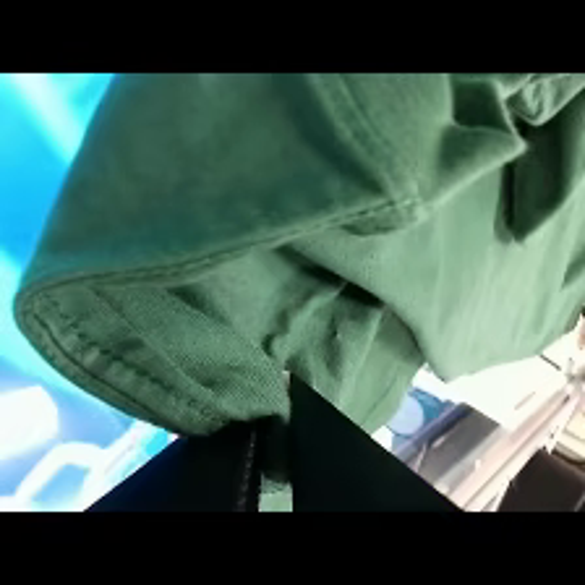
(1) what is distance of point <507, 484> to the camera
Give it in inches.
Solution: Relative to the camera, point <507, 484> sits at a depth of 28.4 in.
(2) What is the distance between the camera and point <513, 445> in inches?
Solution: Point <513, 445> sits 28.7 in from the camera.
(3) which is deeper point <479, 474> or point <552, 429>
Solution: Seen from the camera, of point <479, 474> and point <552, 429> the further one is point <552, 429>.
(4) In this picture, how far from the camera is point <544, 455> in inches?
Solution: From the lens, point <544, 455> is about 29.6 in away.
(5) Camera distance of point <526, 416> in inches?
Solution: The estimated depth of point <526, 416> from the camera is 29.2 in.
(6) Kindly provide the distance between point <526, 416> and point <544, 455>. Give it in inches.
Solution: Measured point to point, point <526, 416> and point <544, 455> are 2.2 in apart.
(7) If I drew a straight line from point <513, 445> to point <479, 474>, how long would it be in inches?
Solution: The segment joining point <513, 445> and point <479, 474> has a length of 3.2 in.
